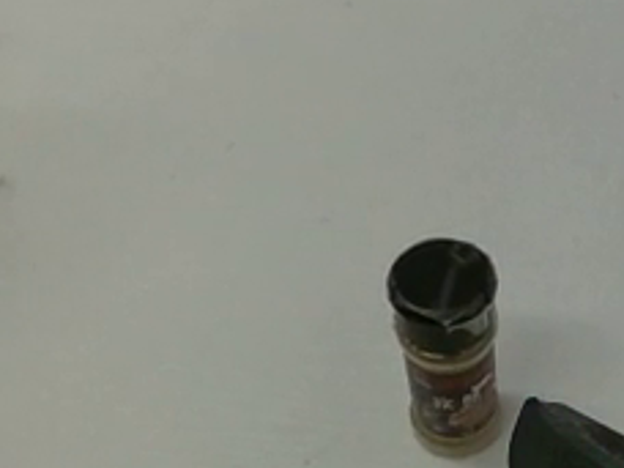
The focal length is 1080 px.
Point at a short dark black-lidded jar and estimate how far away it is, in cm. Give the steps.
Position in the image: (444, 280)
Opposite edges: (401, 347), (494, 345)
Span in the image = sqrt((494 - 401)**2 + (347 - 345)**2) = 93 px
Actual span ~ 3.5 cm
Distance from the camera = focal length * actual span / span in the image = 1080 * 3.5 / 93 = 40.6 cm
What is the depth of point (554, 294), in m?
0.507
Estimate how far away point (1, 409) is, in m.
0.549
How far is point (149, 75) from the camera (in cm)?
67.9
